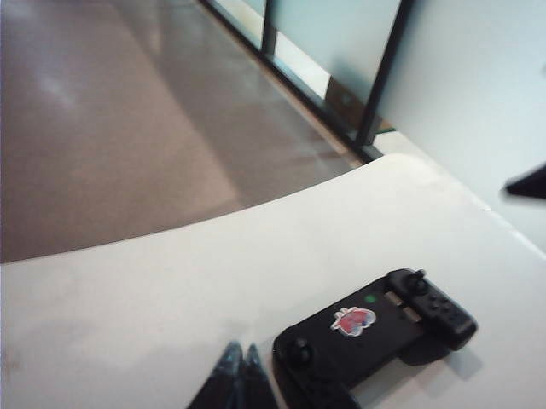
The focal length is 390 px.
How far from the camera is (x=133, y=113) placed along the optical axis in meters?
2.08

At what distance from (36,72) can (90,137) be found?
30.08 inches

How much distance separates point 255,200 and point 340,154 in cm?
61.6

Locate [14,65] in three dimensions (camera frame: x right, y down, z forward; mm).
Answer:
(-1552, -824, 2266)

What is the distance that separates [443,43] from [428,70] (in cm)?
11.5

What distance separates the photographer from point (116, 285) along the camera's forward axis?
437 millimetres

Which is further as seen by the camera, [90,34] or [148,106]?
[90,34]

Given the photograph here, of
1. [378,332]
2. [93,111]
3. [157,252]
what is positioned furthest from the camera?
[93,111]

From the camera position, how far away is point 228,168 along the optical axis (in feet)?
6.06

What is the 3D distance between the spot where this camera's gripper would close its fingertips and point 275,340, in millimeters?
295

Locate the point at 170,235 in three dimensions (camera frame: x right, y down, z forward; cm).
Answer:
(-14.2, 3.9, 50.0)

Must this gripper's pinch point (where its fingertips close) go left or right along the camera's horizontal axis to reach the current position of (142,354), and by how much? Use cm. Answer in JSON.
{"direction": "left", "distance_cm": 12.6}

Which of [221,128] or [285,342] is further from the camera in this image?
[221,128]

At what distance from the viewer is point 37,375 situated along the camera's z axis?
1.168 ft

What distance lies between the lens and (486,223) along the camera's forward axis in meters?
0.61

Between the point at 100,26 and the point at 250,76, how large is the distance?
1.20 metres

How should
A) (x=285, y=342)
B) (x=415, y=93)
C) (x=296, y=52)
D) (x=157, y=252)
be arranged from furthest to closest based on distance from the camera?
(x=296, y=52) > (x=415, y=93) > (x=157, y=252) > (x=285, y=342)

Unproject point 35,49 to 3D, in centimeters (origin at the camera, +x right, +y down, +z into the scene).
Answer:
(-153.4, -97.9, 243.1)

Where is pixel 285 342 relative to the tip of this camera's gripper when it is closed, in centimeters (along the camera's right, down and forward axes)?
(1.4, 9.3, 27.5)

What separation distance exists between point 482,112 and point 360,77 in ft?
2.44

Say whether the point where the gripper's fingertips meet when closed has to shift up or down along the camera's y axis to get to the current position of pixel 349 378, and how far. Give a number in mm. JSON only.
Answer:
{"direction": "down", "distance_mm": 123}

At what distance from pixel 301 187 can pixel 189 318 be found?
4.693 feet

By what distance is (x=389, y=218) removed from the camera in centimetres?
58.8

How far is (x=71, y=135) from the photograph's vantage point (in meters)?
1.86

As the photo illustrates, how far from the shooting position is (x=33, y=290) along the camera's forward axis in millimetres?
418

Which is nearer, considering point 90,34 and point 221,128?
point 221,128

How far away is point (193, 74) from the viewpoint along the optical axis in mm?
2494
